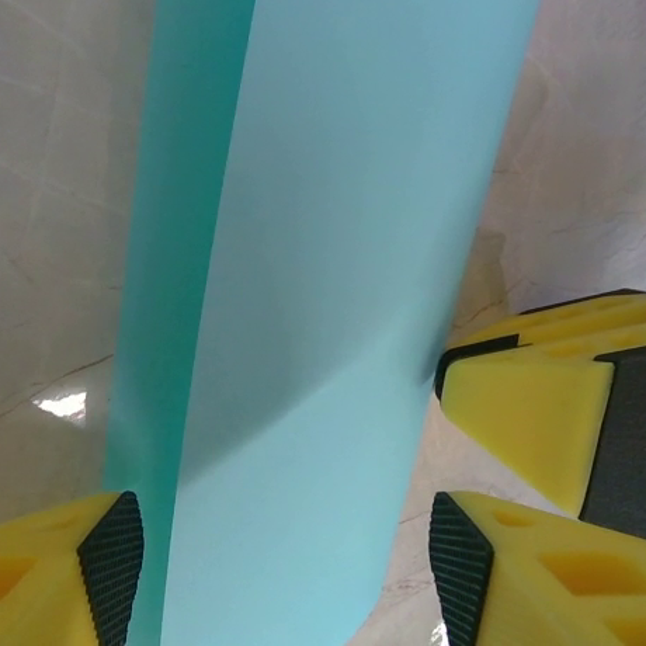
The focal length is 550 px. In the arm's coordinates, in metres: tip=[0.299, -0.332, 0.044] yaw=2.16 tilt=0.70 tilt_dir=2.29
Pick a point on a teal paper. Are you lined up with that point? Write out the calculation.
Teal paper: pixel (308, 204)
Spot straight below the gripper: (227, 471)
Gap right in the picture ≈ 0.019 m
Gap up in the picture ≈ 0.049 m
Picture right, in the arm's axes = (cos(yaw), sin(yaw)) = (cos(2.16), sin(2.16)) = (-0.556, 0.831)
Picture up, in the arm's axes = (-sin(yaw), cos(yaw)) = (-0.831, -0.556)
Move = gap right * picture right + gap up * picture up = 0.019 * (-0.556, 0.831) + 0.049 * (-0.831, -0.556) = (-0.051, -0.011) m
New position = tip + move = (0.299, -0.332) + (-0.051, -0.011) = (0.248, -0.343) m
Distance to move = sqrt((-0.051)^2 + (-0.011)^2) = 0.052 m
Lined up (within 0.02 m)? 0.052 >= 0.02, so no
